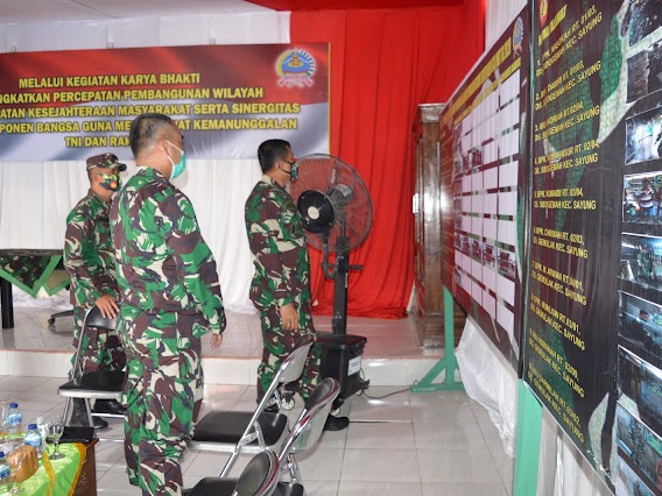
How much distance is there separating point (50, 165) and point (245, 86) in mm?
2517

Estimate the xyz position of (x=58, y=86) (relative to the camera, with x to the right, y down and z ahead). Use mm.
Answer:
(-3106, -1843, 6916)

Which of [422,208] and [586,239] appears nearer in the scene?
[586,239]

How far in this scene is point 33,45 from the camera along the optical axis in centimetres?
701

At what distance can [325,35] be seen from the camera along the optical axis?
6368 millimetres

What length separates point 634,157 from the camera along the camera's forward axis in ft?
3.30

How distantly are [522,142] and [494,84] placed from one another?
60 cm

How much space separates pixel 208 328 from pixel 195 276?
0.88 ft

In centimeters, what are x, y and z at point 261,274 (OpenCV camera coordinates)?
(-39, 15, 343)

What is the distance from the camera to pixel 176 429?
7.66 ft

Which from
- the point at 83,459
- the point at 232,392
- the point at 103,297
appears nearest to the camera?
the point at 83,459

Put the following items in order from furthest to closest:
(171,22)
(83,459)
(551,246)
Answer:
(171,22) → (83,459) → (551,246)

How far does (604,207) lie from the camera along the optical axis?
1136mm

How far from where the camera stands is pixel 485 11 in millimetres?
4331

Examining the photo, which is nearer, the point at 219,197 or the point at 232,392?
the point at 232,392

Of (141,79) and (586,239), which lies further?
(141,79)

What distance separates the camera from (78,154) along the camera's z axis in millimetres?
6925

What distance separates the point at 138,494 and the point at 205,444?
0.83 metres

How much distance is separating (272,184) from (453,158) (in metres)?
1.03

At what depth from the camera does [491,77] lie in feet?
7.67

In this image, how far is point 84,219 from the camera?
3564 millimetres

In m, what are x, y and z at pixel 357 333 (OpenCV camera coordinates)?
(0.24, 0.77, 5.45)

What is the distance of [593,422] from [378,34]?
18.6 ft
